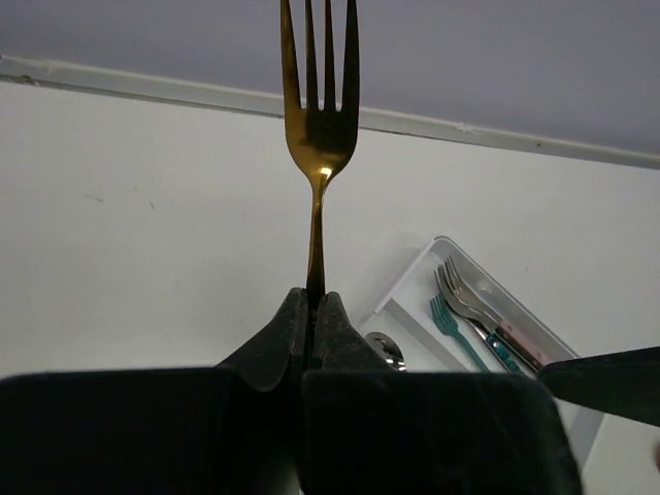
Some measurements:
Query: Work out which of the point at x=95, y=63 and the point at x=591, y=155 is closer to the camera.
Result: The point at x=95, y=63
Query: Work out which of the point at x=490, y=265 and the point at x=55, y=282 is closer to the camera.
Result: The point at x=55, y=282
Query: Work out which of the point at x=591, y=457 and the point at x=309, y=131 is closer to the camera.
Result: The point at x=309, y=131
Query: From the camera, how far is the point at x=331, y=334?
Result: 9.8 centimeters
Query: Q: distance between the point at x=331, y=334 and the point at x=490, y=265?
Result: 46.1 centimeters
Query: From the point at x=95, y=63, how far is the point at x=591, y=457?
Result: 71.2 centimeters
